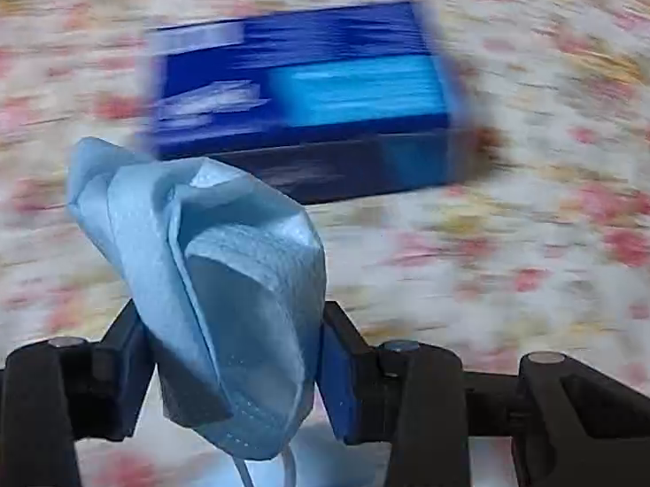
Of the left or right border of the picture, which does the blue face mask at (217, 257) sit away from? -> right
In a depth visualization where nearer surfaces are drawn brighter, which would appear darker, the dark blue tissue pack at (330, 104) or the blue face mask at (217, 257)? -> the dark blue tissue pack
After img = np.fliplr(img), which side of the dark blue tissue pack at (330, 104) is the blue face mask at (217, 257) on, right or left? -> right
Does a band rising from the image's bottom edge touch the blue face mask at (217, 257) before it touches the dark blue tissue pack at (330, 104)? -> yes
Suppose a life-size photo of the dark blue tissue pack at (330, 104) is scaled to the real-world size of the blue face mask at (217, 257). Does it get enlarged? -> no
If objects in the photo were listed from top to bottom, which of the dark blue tissue pack at (330, 104) or the blue face mask at (217, 257) would come earlier? -> the dark blue tissue pack
